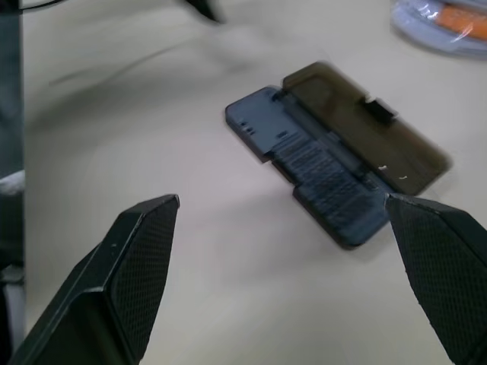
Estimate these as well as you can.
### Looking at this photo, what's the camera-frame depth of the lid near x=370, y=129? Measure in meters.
0.340 meters

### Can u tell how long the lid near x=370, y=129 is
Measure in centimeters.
20.1 centimeters

